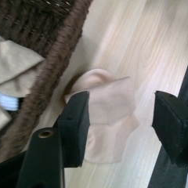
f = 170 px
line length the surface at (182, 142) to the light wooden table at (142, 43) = 22 cm
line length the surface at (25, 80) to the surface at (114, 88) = 11 cm
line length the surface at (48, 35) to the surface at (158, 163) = 29 cm
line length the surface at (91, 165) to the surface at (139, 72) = 15 cm
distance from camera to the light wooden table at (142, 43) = 26 cm
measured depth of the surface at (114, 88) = 23 cm
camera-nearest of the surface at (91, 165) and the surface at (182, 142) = the surface at (182, 142)
